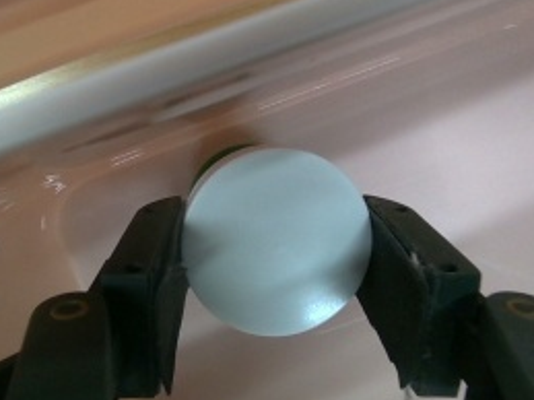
Let's figure out how wide the white disc is. Give it in cm. Just the number.
3.9
distance from camera to the white disc? Give it in cm. Just the number.
9.2
